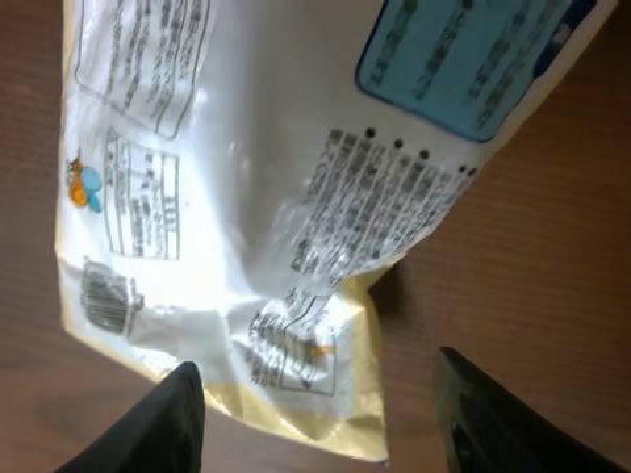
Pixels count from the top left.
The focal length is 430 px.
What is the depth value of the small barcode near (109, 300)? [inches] The depth is 5.3 in.
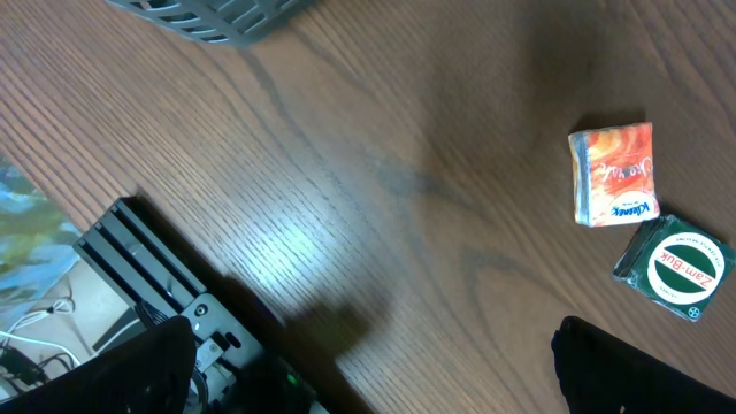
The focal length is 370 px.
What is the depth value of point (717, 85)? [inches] The depth is 11.6 in.
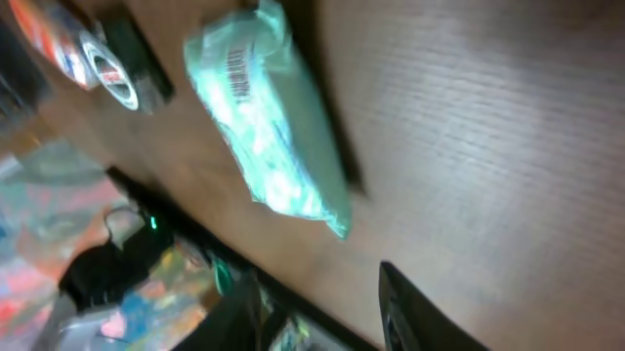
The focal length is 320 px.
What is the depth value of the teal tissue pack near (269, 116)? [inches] The depth is 5.5 in.
